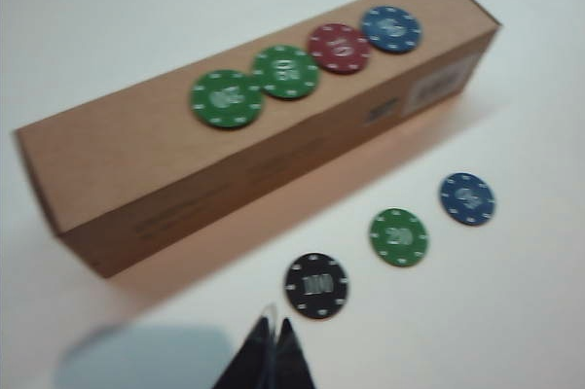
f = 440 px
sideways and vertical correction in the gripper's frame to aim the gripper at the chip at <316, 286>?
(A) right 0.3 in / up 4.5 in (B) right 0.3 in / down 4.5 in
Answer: B
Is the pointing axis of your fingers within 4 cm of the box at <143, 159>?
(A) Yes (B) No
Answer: B
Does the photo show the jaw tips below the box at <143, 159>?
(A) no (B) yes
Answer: B
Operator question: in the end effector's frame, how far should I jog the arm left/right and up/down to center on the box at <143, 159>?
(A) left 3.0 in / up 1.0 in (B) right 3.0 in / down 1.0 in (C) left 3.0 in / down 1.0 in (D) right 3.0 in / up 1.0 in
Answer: C
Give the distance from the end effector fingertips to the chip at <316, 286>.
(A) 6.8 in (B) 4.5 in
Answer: A
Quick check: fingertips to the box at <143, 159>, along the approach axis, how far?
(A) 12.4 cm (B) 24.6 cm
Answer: A
